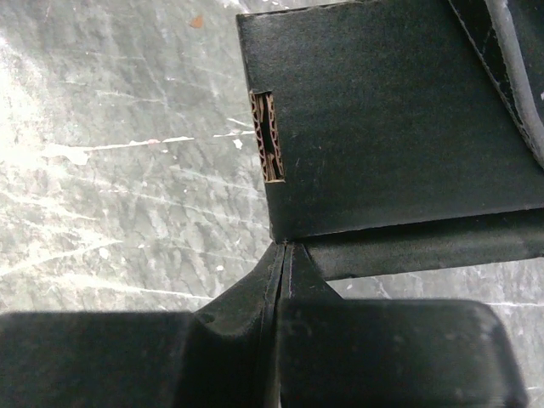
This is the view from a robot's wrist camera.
Tell me how much more distant the point at x=193, y=198 is than the point at x=396, y=41. Measure in inches. Digits only. -> 8.3
